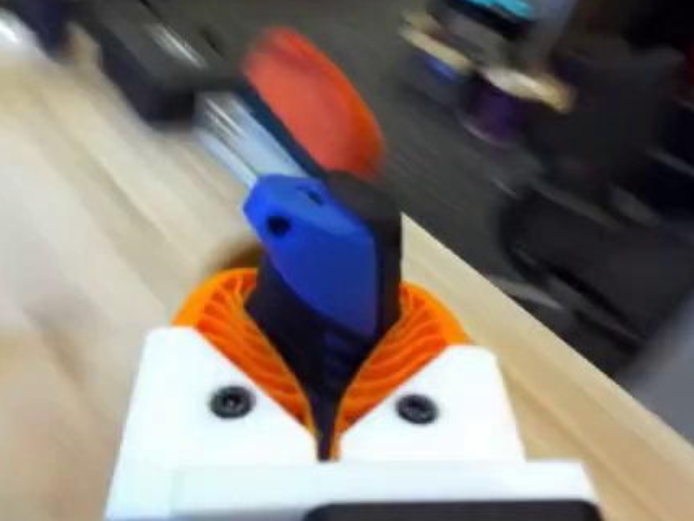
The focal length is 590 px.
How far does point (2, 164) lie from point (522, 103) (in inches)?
108.04

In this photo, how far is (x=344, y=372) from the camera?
15.4 centimetres

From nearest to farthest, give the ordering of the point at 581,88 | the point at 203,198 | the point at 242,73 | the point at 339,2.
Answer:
the point at 203,198 < the point at 242,73 < the point at 581,88 < the point at 339,2

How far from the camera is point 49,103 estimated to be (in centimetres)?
67.4

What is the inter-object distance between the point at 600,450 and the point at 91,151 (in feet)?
1.878

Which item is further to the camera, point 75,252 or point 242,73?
point 242,73

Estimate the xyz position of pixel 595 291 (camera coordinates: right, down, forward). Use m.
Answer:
(0.591, 0.072, 1.452)

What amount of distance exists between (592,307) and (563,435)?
3.413ft

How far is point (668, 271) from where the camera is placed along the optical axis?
61.62 inches

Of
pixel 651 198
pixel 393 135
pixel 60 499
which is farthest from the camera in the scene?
pixel 393 135

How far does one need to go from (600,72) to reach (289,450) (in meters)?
1.749

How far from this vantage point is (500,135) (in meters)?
2.997

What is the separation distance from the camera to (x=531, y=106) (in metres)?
2.958

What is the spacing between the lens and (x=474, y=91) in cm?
303.9

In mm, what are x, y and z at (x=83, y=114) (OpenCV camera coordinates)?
(-309, -171, 675)

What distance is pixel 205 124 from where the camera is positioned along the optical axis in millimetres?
740

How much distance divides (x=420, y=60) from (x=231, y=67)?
2.596 metres

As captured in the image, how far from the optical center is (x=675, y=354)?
1391 mm

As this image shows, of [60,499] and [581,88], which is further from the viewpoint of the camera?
[581,88]

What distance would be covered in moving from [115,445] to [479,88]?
292.4 centimetres

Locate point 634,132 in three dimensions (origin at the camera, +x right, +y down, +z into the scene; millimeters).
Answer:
(818, -367, 1726)

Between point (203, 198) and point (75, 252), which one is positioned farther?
point (203, 198)

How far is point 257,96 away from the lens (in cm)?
69.1
